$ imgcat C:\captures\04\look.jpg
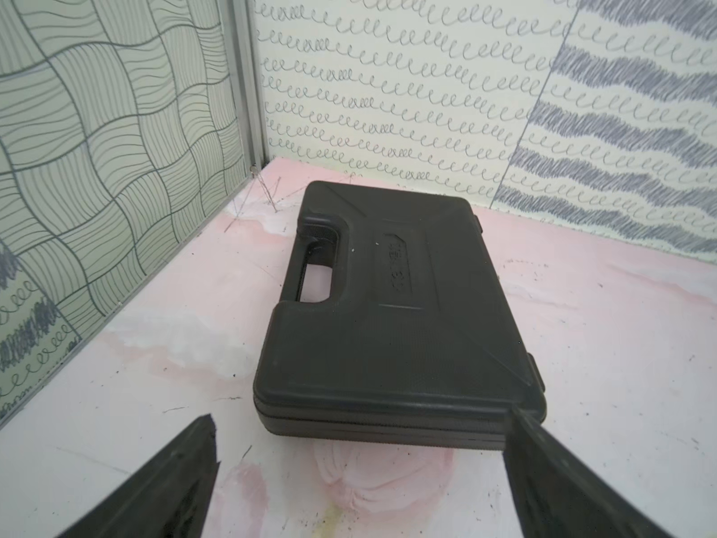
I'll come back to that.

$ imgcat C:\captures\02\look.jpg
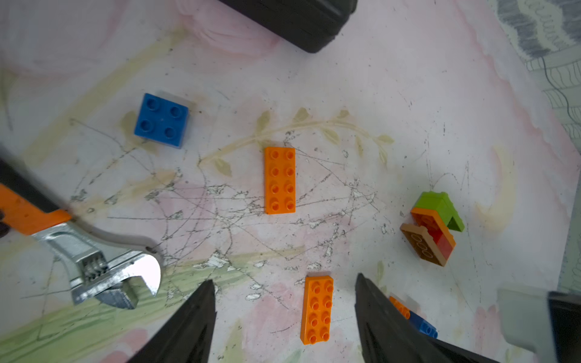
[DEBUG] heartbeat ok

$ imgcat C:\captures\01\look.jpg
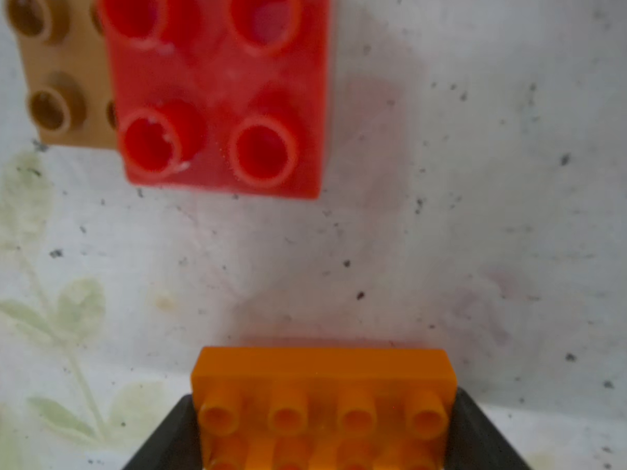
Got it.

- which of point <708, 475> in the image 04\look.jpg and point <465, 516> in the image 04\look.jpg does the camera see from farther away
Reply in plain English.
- When point <708, 475> in the image 04\look.jpg and point <465, 516> in the image 04\look.jpg are compared by camera distance, the farther is point <708, 475> in the image 04\look.jpg.
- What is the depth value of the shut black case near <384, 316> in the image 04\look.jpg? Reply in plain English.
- The z-distance from the camera to the shut black case near <384, 316> in the image 04\look.jpg is 215 millimeters.
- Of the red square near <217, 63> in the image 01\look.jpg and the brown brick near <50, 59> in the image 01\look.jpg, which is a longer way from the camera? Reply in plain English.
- Of the two, the red square near <217, 63> in the image 01\look.jpg and the brown brick near <50, 59> in the image 01\look.jpg, the farther is the brown brick.
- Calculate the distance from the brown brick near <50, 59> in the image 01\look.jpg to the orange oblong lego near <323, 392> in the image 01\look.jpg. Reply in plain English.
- From the brown brick near <50, 59> in the image 01\look.jpg to the orange oblong lego near <323, 392> in the image 01\look.jpg it is 89 millimeters.
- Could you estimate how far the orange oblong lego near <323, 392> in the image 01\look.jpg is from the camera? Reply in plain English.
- The camera's distance to the orange oblong lego near <323, 392> in the image 01\look.jpg comes out to 87 millimeters.
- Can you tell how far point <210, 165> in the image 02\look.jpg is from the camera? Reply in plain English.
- From where the picture was taken, point <210, 165> in the image 02\look.jpg is about 191 millimeters away.
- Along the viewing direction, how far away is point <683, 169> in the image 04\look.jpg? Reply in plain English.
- The range from the camera to point <683, 169> in the image 04\look.jpg is 374 millimeters.
